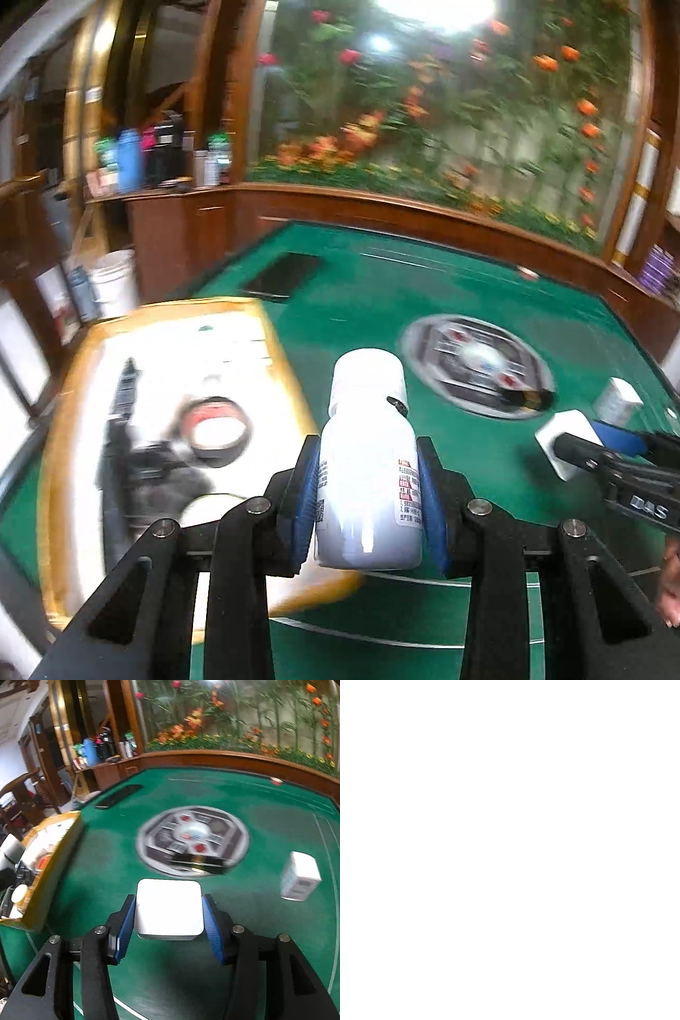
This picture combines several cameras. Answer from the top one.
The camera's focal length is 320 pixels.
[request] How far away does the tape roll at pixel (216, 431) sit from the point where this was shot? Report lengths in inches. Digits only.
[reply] 8.9
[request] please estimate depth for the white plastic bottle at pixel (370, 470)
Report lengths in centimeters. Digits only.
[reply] 9.2
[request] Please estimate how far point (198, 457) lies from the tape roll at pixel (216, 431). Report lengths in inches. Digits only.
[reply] 1.1
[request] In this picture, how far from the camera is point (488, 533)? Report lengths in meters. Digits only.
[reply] 0.059
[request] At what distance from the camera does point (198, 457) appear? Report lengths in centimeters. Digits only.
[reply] 20.1
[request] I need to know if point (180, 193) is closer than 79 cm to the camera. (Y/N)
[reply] N
